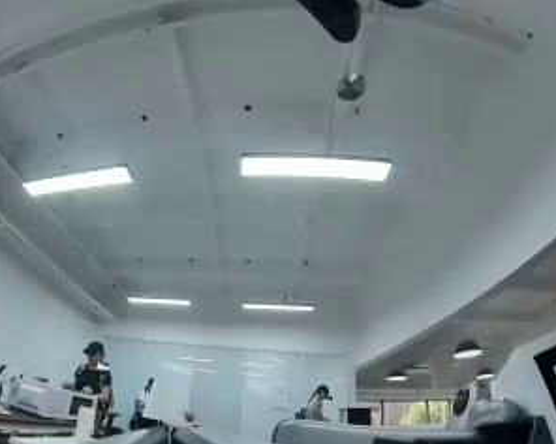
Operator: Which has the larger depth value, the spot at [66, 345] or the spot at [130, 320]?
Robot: The spot at [130, 320]
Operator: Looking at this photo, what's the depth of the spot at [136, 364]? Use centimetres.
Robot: About 466 cm
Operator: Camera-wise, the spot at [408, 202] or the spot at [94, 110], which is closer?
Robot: The spot at [94, 110]
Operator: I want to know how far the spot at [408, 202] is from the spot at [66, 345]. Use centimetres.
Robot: About 619 cm
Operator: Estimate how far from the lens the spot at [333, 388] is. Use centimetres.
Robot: About 501 cm
